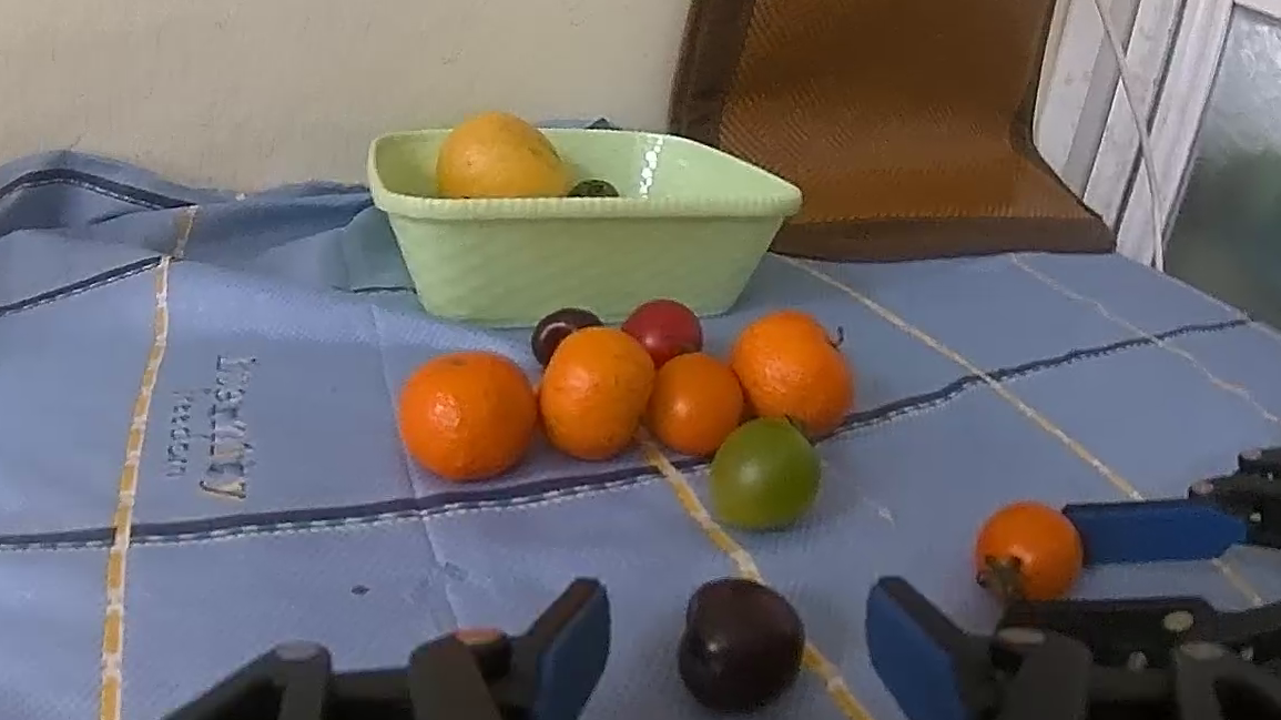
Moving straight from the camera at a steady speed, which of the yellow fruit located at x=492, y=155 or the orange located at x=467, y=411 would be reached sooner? the orange
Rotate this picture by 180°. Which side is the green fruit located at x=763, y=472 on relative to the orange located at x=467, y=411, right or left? left
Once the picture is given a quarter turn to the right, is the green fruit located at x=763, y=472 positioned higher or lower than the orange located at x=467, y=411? lower
